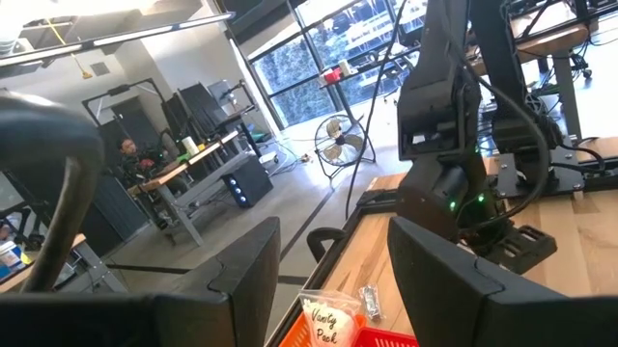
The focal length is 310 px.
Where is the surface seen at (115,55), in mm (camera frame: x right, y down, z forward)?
(-2867, -1780, 4539)

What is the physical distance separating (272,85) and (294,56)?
60.6 centimetres

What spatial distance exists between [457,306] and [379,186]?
32.26 inches

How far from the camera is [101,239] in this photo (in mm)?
4377

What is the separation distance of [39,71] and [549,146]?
5.24m

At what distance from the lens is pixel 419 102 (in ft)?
1.10

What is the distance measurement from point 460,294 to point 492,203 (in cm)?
37.0

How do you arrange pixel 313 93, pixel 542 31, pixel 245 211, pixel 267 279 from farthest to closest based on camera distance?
pixel 313 93 > pixel 245 211 > pixel 542 31 > pixel 267 279

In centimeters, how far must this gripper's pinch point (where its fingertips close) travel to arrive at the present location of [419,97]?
27.3

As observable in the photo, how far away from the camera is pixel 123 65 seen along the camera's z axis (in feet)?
14.94

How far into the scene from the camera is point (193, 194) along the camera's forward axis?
138.80 inches

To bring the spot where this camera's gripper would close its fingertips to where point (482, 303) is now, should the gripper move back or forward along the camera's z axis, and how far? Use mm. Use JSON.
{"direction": "back", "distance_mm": 52}

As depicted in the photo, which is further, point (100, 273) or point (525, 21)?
point (100, 273)

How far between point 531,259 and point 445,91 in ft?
0.66

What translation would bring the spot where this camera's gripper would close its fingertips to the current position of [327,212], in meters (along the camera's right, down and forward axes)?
(0.146, 0.314, 2.789)

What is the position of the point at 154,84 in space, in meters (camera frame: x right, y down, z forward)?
(-2.229, -1.313, 4.414)

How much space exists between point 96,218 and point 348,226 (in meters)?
4.76

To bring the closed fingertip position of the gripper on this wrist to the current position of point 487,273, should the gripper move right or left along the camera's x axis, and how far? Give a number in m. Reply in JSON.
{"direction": "right", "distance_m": 0.028}

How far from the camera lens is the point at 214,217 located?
13.823 feet

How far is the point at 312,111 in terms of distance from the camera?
5.09 metres

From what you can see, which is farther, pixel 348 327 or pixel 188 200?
pixel 188 200

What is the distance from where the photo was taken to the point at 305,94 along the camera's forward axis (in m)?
5.05

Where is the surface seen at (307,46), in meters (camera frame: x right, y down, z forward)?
(-0.052, -1.991, 4.774)

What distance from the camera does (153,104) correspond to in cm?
432.4

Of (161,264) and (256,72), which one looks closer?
(161,264)

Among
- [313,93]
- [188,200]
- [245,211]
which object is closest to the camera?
[188,200]

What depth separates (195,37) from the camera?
16.104ft
